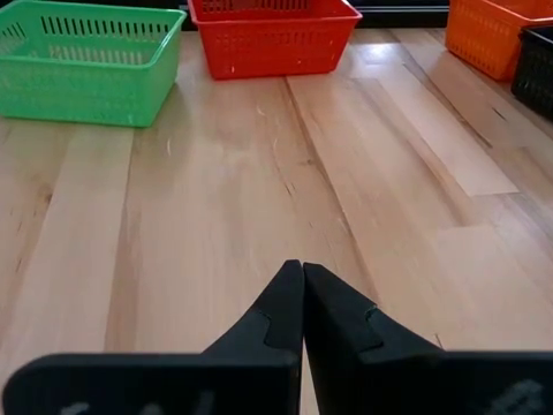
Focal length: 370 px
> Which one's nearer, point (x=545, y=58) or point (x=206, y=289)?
Point (x=206, y=289)
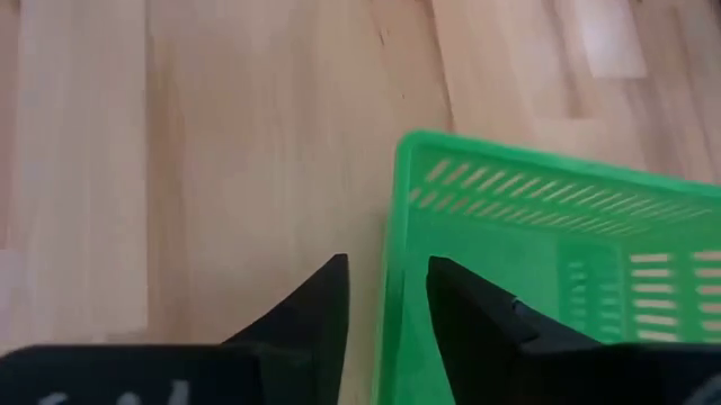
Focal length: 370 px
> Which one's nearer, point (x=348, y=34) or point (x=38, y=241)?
Point (x=38, y=241)
